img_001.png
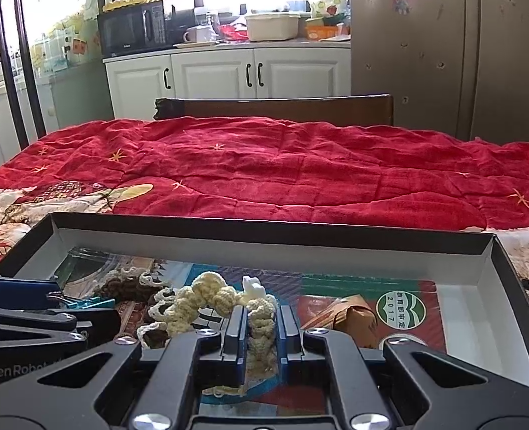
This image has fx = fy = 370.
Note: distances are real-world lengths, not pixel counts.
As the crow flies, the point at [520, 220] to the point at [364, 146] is 205 millimetres.
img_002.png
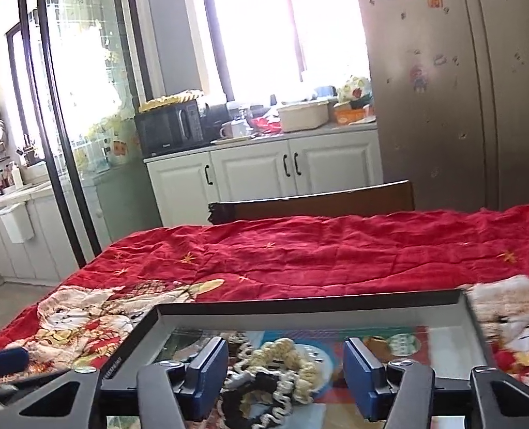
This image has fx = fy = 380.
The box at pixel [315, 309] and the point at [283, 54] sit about 2130 millimetres from each other.
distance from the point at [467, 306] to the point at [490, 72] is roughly 1177 millimetres
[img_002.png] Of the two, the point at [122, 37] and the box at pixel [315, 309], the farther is the point at [122, 37].
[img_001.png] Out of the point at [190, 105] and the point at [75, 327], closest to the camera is the point at [75, 327].
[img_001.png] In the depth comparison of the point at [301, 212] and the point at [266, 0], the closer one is the point at [301, 212].
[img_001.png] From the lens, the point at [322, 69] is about 1560 millimetres away.
